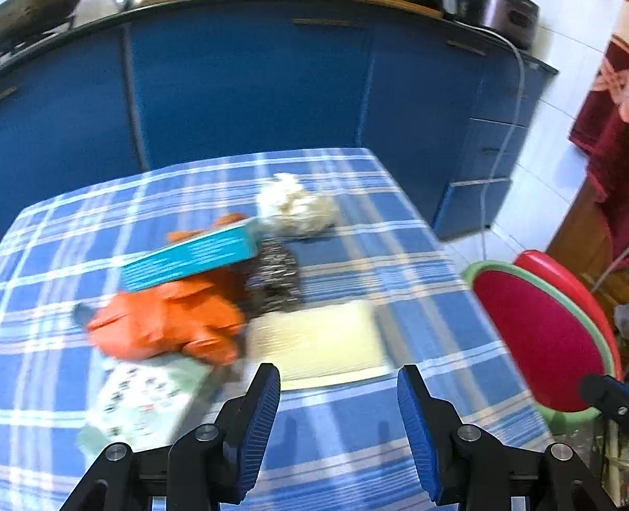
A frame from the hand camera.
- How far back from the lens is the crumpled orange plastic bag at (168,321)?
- approximately 15.5 cm
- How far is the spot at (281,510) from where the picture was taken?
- approximately 13.1 cm
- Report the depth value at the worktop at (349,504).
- approximately 13.4 cm
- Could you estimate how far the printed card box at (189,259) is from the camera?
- approximately 17.3 cm
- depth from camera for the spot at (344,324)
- approximately 19.9 cm
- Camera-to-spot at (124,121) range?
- approximately 45.7 cm
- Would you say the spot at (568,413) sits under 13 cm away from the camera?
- no
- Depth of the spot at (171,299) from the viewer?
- approximately 16.4 cm
